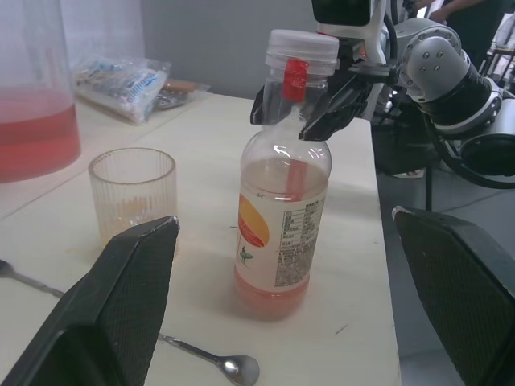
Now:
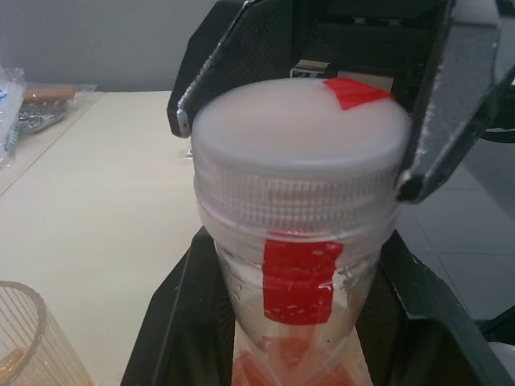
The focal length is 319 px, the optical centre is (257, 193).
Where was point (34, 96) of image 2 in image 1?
[168, 85]
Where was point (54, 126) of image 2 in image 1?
[175, 108]
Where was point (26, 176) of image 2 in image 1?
[153, 133]
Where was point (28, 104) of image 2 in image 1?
[162, 90]
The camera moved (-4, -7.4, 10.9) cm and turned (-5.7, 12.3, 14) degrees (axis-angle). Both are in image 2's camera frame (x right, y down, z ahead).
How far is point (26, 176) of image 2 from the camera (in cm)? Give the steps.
Same point in image 1: (153, 133)
Lens distortion: small
Without the rotation = (153, 133) rotated by (5.7, -12.3, -14) degrees = (50, 131)
Parallax in y = 131 - 176 = -45 px
Pixels from centre = 131 - 193 = -62 px
Depth = (focal length · move down - pixels from centre · move ahead) / parallax = (319 · (-7.4) - (-62) · 10.9) / (-45) = (-2360.6 - (-675.8)) / (-45) = -1684.8 / (-45) = 37.4 cm
